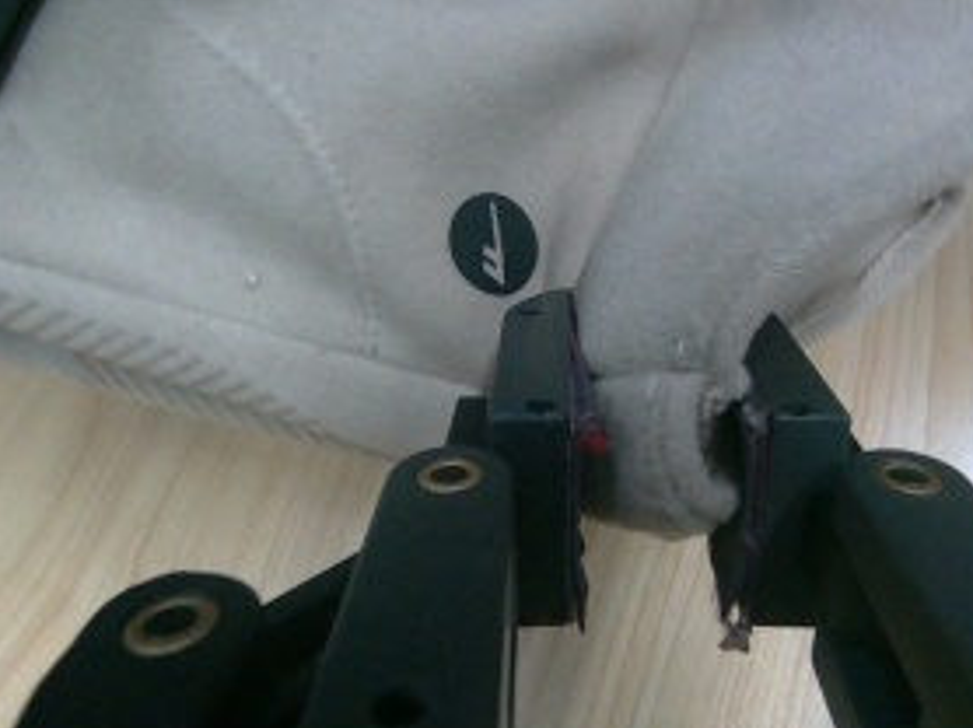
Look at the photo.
Q1. 0.92 in of clearance, enough for the small round black badge? True or false?
A1. true

